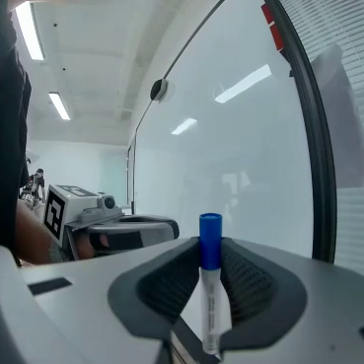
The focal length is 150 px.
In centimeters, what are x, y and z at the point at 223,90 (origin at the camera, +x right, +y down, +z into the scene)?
(7.2, -16.9, 23.4)

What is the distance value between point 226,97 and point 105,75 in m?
3.577

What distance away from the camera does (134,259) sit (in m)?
0.075

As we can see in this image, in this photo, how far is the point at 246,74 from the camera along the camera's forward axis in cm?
18.2

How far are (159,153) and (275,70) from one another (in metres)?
0.500

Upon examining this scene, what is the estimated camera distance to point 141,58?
2.197 meters

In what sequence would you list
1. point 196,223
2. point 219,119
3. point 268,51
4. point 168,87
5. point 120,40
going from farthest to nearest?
point 120,40, point 168,87, point 196,223, point 219,119, point 268,51

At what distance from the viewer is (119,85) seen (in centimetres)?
290.6

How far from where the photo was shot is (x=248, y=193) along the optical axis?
195 millimetres

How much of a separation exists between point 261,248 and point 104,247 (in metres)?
0.168

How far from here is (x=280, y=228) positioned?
5.88 inches

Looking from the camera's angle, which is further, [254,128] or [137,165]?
[137,165]

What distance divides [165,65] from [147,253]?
2.034 meters

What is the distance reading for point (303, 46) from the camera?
3.76 inches

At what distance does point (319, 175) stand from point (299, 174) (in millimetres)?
24

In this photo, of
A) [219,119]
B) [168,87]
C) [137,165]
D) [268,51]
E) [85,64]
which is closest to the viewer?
[268,51]

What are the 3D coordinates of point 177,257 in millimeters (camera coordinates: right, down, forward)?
(-4, 44, 84)

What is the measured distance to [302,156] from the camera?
0.398 ft

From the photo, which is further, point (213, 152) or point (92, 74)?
point (92, 74)

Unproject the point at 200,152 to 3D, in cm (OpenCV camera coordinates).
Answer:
(3.9, -6.3, 31.2)

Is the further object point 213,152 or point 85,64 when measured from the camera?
point 85,64

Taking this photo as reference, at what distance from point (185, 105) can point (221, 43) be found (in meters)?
0.184

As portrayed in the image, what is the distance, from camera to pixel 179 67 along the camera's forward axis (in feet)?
1.366
